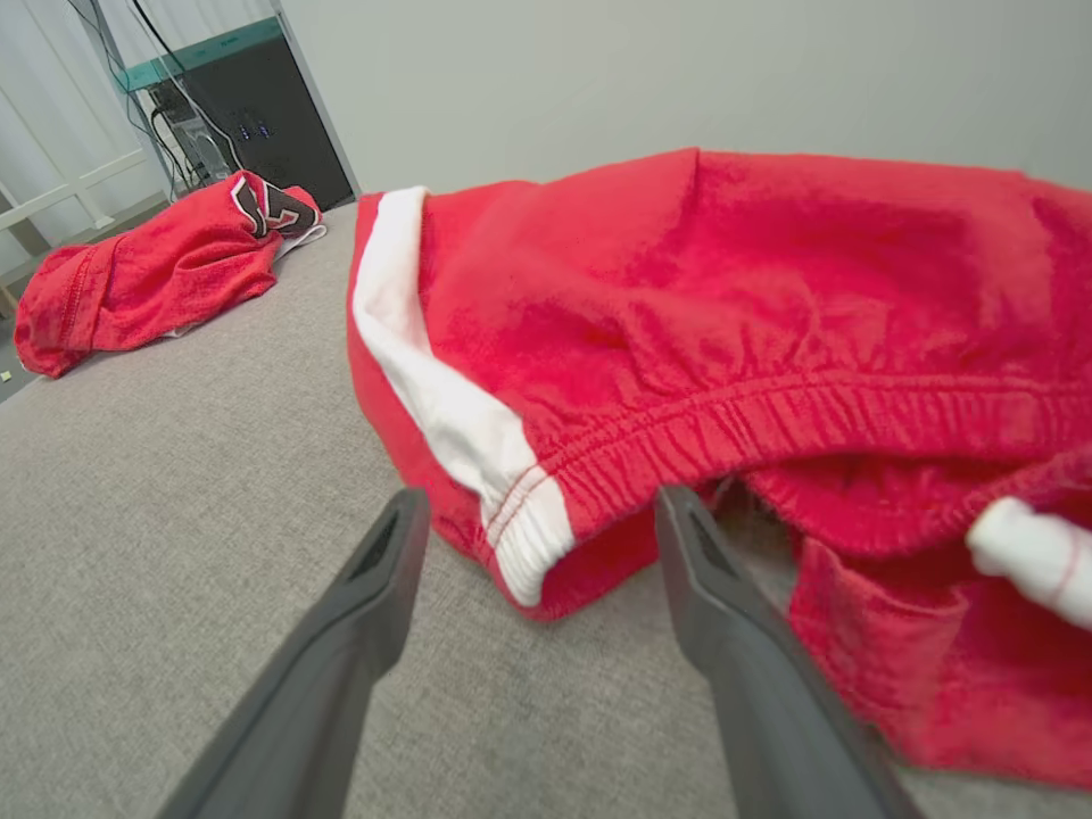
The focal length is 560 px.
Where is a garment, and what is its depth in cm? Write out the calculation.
Location: (117, 291)
Endpoints: (15, 335), (315, 206)
Size in the image = sqrt((315 - 15)**2 + (335 - 206)**2) = 327 px
True size ~ 21.1 cm
Depth = focal length * true size / size in the image = 560 * 21.1 / 327 = 36.1 cm
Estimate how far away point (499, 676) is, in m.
0.124
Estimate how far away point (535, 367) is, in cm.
13.2
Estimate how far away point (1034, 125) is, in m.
0.426
